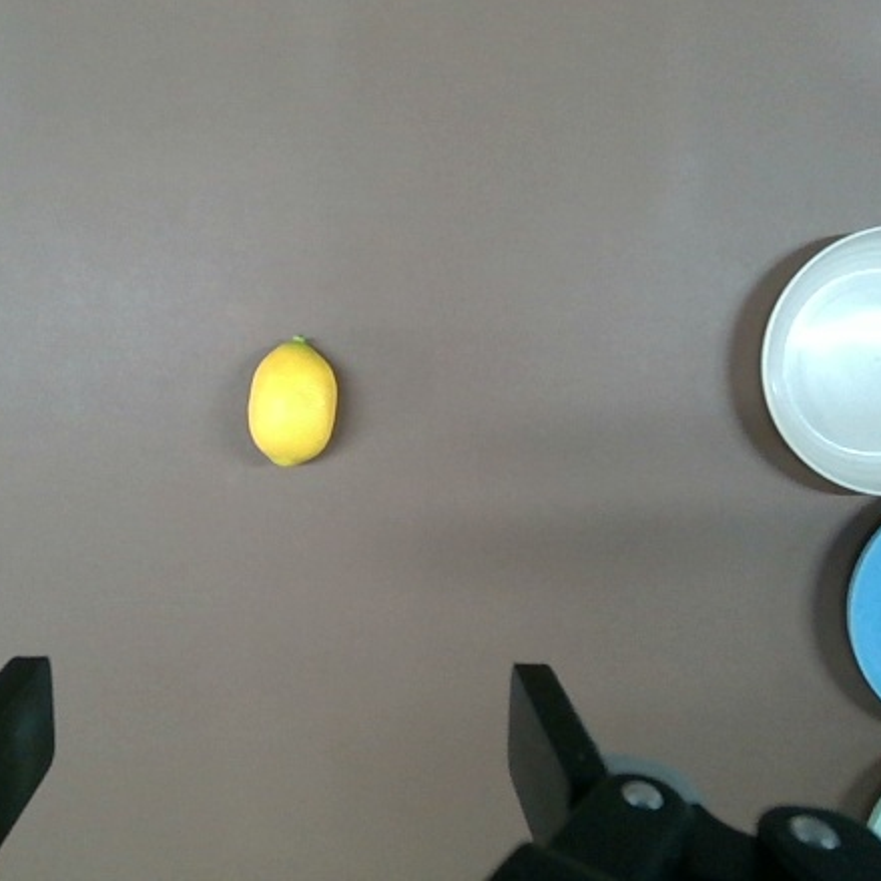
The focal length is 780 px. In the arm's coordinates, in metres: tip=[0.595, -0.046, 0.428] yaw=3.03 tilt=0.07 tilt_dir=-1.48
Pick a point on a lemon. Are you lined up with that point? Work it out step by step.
Lemon: at (296, 388)
Where the gripper would land: (328, 480)
Offset right in the picture ~ -0.020 m
Offset up in the picture ~ 0.070 m
Picture right, in the arm's axes = (cos(yaw), sin(yaw)) = (cos(3.03), sin(3.03)) = (-0.994, 0.111)
Picture up, in the arm's axes = (-sin(yaw), cos(yaw)) = (-0.111, -0.994)
Move = offset right * picture right + offset up * picture up = -0.020 * (-0.994, 0.111) + 0.070 * (-0.111, -0.994) = (0.012, -0.072) m
Target = tip + move = (0.595, -0.046) + (0.012, -0.072) = (0.607, -0.118) m
Distance to move = sqrt(0.012**2 + (-0.072)**2) = 0.073 m
Lined up (within 0.02 m)? 0.073 >= 0.02, so no
